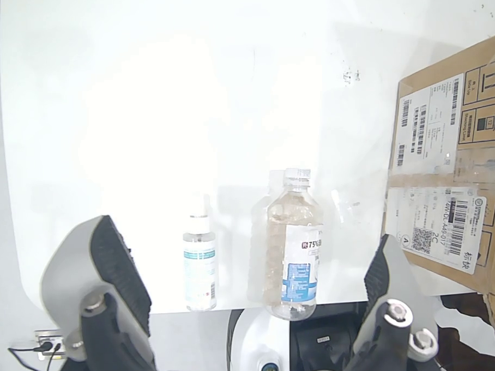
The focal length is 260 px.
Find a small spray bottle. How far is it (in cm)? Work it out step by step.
Pixel: (199, 240)
Opposite edges: (198, 194), (201, 310)
Apparent size = sqrt((201 - 198)^2 + (310 - 194)^2) = 116 px
Actual size: about 14.0 cm
Depth = focal length * actual size / apparent size = 260 * 14.0 / 116 = 31.4 cm
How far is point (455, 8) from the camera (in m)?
0.334
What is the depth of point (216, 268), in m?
0.341
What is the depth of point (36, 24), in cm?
25.9
